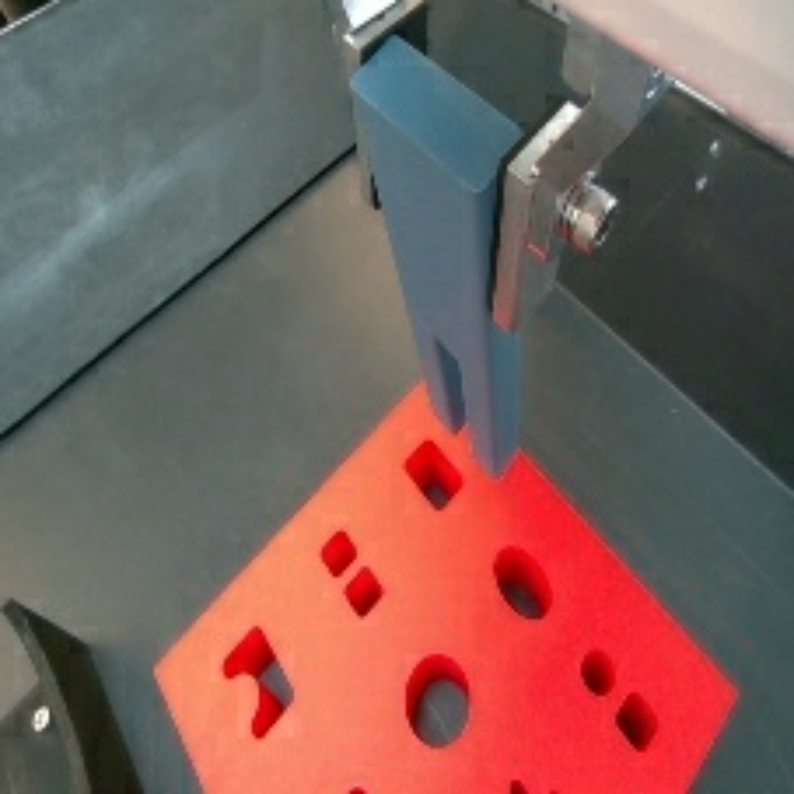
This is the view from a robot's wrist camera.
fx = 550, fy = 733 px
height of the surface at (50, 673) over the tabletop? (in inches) 2.2 in
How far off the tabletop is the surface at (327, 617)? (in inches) 1.9 in
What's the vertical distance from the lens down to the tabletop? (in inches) 14.3 in
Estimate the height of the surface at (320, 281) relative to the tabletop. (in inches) 0.0 in
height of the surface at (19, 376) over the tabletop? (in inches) 0.7 in
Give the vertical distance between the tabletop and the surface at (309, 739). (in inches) 1.9 in
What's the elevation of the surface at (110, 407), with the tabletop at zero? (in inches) 0.0 in
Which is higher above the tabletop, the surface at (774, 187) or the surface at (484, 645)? the surface at (774, 187)
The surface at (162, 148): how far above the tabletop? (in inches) 2.4 in
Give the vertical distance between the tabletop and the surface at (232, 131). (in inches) 1.9 in
